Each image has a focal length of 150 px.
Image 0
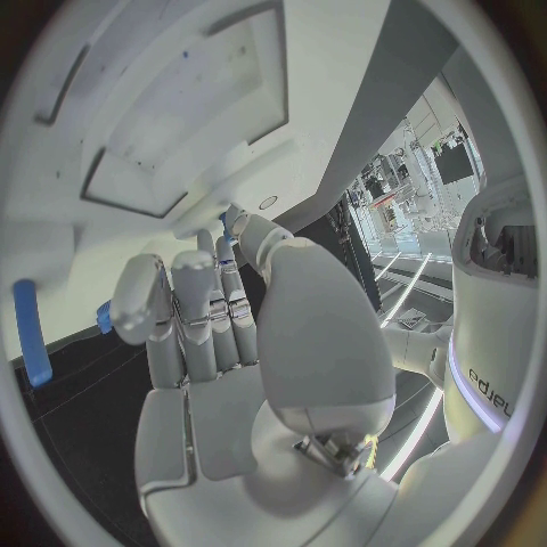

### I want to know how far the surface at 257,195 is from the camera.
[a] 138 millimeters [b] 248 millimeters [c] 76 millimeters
a

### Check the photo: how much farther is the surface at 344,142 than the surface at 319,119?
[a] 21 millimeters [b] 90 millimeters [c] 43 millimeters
c

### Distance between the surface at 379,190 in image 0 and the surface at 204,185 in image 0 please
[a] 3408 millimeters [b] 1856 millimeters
a

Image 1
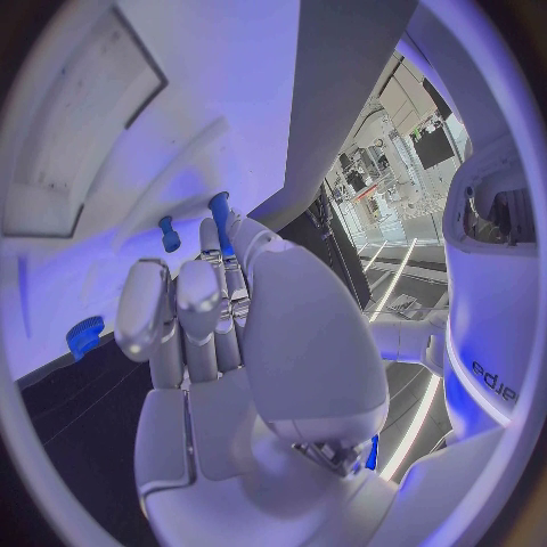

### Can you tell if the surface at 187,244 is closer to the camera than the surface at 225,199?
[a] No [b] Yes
a

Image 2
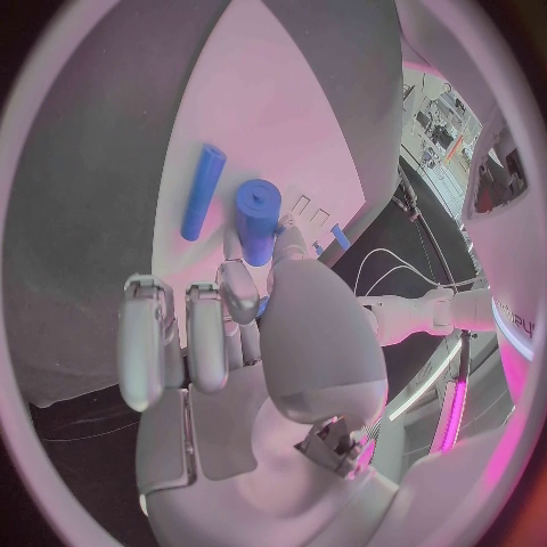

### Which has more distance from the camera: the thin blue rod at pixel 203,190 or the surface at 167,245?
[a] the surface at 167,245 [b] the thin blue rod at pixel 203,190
a

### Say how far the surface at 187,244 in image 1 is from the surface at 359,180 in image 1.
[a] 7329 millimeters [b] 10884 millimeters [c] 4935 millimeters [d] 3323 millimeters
d

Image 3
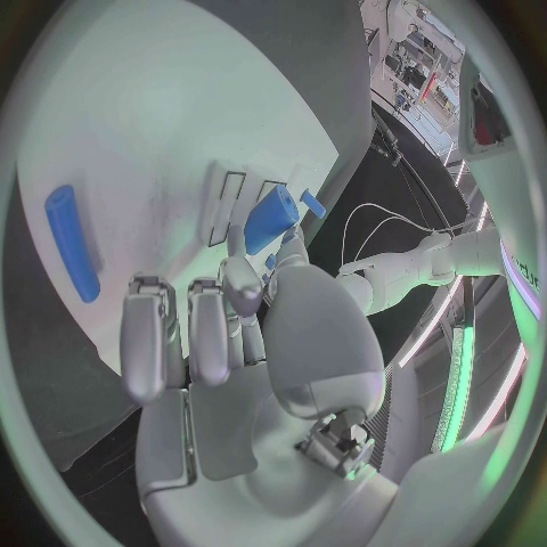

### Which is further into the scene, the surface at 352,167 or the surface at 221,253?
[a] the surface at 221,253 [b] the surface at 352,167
b

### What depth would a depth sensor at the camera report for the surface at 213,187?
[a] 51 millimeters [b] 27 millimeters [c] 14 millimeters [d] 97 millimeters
d

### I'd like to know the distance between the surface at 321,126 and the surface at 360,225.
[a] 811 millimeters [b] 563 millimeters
b

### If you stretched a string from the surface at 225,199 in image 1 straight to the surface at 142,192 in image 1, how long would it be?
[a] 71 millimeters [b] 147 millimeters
a

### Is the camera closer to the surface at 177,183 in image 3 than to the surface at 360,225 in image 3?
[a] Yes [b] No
a

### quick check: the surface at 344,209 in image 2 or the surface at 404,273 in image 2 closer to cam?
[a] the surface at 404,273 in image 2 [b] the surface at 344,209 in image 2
b

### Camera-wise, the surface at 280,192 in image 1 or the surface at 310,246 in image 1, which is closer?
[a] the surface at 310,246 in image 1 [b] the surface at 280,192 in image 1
b

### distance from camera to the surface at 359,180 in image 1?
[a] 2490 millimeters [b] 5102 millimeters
a

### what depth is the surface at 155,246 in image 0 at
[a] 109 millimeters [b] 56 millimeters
a

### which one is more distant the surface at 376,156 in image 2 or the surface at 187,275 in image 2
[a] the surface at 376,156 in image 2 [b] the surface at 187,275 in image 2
a

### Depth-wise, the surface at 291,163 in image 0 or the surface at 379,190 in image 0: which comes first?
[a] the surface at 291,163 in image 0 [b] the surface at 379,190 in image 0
a

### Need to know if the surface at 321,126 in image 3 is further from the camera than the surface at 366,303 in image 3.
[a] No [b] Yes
a

